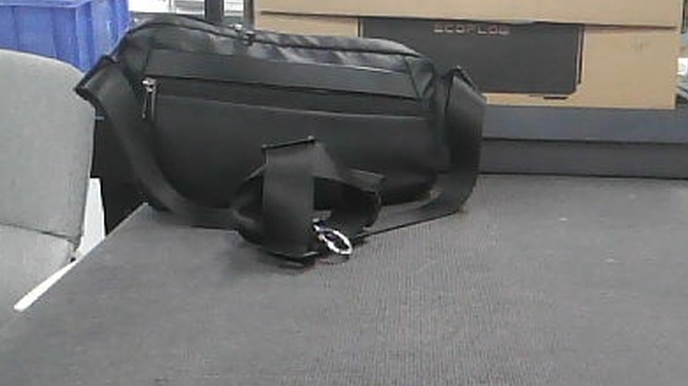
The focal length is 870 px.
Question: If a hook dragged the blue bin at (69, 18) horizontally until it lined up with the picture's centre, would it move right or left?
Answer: right

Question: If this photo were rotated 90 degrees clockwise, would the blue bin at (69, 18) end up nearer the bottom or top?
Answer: top

